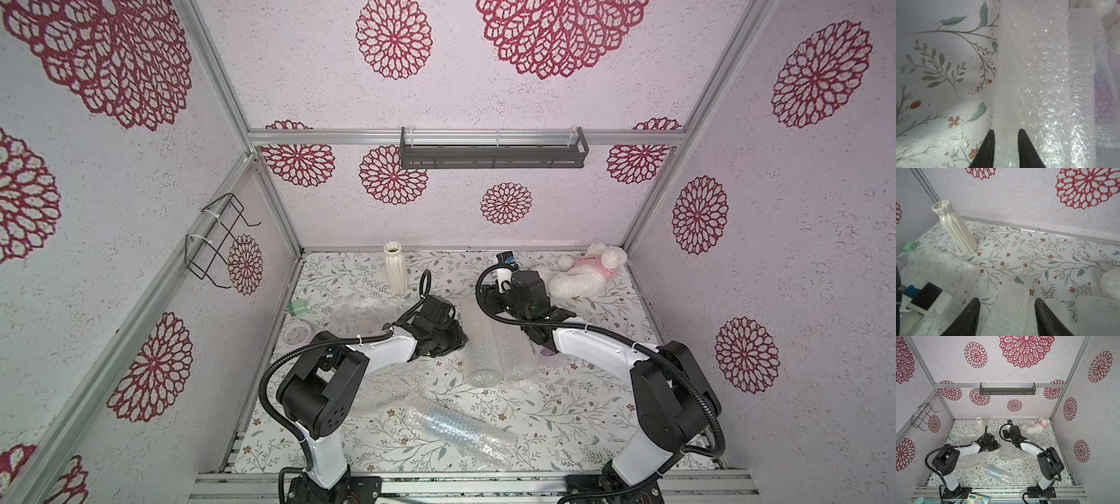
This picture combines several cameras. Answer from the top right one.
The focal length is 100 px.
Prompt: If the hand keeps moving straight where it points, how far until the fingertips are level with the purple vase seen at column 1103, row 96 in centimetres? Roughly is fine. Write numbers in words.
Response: Nine centimetres.

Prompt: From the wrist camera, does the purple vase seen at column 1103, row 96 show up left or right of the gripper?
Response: Right.

